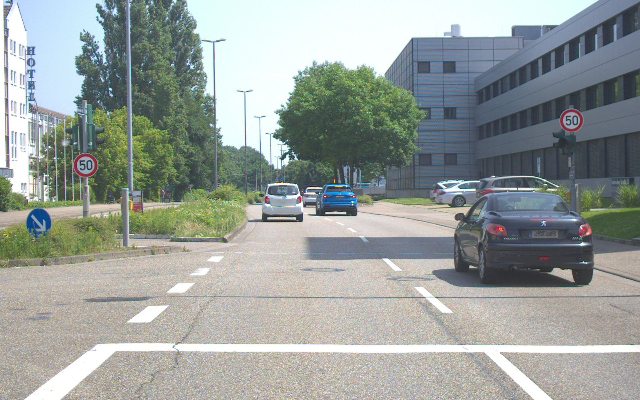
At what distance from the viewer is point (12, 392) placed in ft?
27.1

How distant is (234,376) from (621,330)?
478 cm

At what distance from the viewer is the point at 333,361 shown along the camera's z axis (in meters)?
9.81

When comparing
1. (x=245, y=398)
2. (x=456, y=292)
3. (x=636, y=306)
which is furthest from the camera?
(x=456, y=292)

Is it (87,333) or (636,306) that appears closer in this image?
(87,333)

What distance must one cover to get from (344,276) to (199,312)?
5.74m

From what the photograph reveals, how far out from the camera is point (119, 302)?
47.7 ft

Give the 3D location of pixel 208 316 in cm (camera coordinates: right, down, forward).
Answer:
(-124, 135, 1290)

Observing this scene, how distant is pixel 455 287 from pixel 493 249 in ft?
2.66

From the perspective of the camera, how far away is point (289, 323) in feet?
40.7

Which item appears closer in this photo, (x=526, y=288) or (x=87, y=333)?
(x=87, y=333)

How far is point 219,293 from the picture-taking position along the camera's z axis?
1556 centimetres

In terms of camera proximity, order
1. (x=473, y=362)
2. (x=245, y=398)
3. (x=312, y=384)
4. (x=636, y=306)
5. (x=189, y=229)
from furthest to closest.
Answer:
(x=189, y=229)
(x=636, y=306)
(x=473, y=362)
(x=312, y=384)
(x=245, y=398)

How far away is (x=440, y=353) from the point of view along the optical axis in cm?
1030

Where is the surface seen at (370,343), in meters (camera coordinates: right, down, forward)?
(0.50, 1.40, 10.92)

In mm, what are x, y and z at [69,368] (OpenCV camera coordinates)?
(-2032, 1401, 9327)

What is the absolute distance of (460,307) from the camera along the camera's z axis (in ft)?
46.0

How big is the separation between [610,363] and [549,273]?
6.60 metres

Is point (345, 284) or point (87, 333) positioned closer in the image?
point (87, 333)

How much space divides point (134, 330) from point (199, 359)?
2.11m

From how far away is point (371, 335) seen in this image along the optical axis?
11.4 metres

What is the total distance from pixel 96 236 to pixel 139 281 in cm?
524

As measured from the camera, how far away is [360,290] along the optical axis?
16.2m
